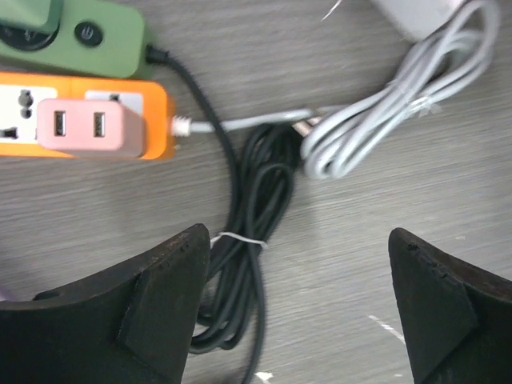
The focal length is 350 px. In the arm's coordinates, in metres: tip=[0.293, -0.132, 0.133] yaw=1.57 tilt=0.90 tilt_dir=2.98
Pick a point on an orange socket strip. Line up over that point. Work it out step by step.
Orange socket strip: at (6, 95)
Where the gripper would land: (274, 221)
Error right in the image ≈ -0.160 m
Error up in the image ≈ 0.077 m
Image right, in the arm's axes = (cos(yaw), sin(yaw)) = (cos(1.57), sin(1.57)) = (0.001, 1.000)
Image up, in the arm's axes = (-sin(yaw), cos(yaw)) = (-1.000, 0.001)
Move = error right · image right + error up · image up = -0.160 · (0.001, 1.000) + 0.077 · (-1.000, 0.001) = (-0.077, -0.160) m
Target = tip + move = (0.293, -0.132) + (-0.077, -0.160) = (0.216, -0.292) m
Distance to move = √((-0.077)² + (-0.160)²) = 0.178 m
Lined up before the move (within 0.02 m)? 0.178 ≥ 0.02, so no
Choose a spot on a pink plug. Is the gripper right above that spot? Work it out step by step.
Pink plug: at (88, 128)
Where the gripper would land: (274, 221)
Error right in the image ≈ -0.098 m
Error up in the image ≈ 0.050 m
Image right, in the arm's axes = (cos(yaw), sin(yaw)) = (cos(1.57), sin(1.57)) = (0.001, 1.000)
Image up, in the arm's axes = (-sin(yaw), cos(yaw)) = (-1.000, 0.001)
Move = error right · image right + error up · image up = -0.098 · (0.001, 1.000) + 0.050 · (-1.000, 0.001) = (-0.050, -0.098) m
Target = tip + move = (0.293, -0.132) + (-0.050, -0.098) = (0.243, -0.230) m
Distance to move = √((-0.050)² + (-0.098)²) = 0.110 m
Lined up (within 0.02 m)? 0.110 ≥ 0.02, so no
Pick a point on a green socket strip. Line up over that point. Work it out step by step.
Green socket strip: at (95, 47)
Where the gripper would land: (274, 221)
Error right in the image ≈ -0.112 m
Error up in the image ≈ 0.108 m
Image right, in the arm's axes = (cos(yaw), sin(yaw)) = (cos(1.57), sin(1.57)) = (0.001, 1.000)
Image up, in the arm's axes = (-sin(yaw), cos(yaw)) = (-1.000, 0.001)
Move = error right · image right + error up · image up = -0.112 · (0.001, 1.000) + 0.108 · (-1.000, 0.001) = (-0.108, -0.112) m
Target = tip + move = (0.293, -0.132) + (-0.108, -0.112) = (0.185, -0.244) m
Distance to move = √((-0.108)² + (-0.112)²) = 0.156 m
Lined up before the move (within 0.02 m)? 0.156 ≥ 0.02, so no
